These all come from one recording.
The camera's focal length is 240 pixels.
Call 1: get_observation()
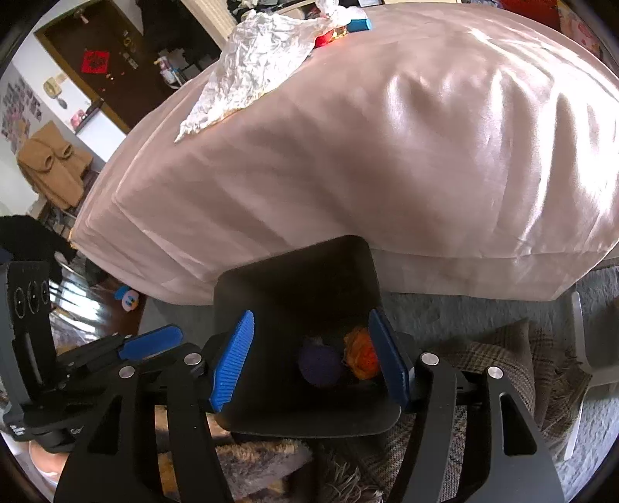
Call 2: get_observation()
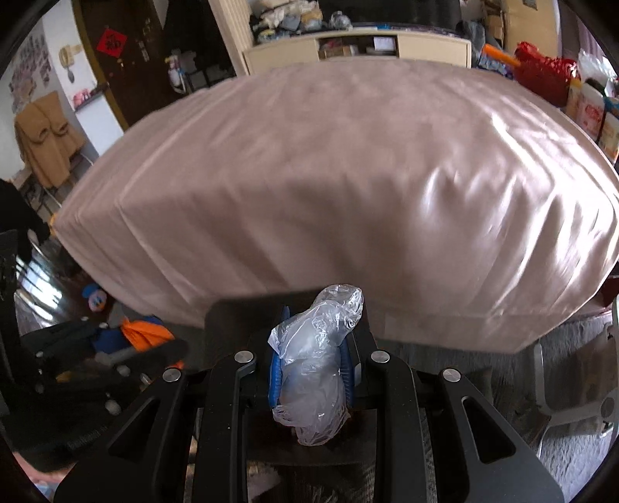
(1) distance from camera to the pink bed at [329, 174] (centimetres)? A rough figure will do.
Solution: 14
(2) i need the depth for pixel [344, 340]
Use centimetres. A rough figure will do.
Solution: 9
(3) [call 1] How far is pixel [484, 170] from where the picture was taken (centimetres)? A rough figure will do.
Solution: 11
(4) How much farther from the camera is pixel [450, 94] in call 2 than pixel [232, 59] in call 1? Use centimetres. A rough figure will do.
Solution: 7
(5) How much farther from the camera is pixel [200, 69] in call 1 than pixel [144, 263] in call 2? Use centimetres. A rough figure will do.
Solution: 124
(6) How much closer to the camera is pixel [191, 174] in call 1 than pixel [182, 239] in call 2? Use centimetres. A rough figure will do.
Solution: 5
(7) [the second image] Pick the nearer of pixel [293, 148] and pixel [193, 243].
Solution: pixel [293, 148]
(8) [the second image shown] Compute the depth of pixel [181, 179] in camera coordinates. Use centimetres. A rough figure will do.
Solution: 18
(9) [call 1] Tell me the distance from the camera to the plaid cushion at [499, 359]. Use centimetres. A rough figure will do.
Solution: 20
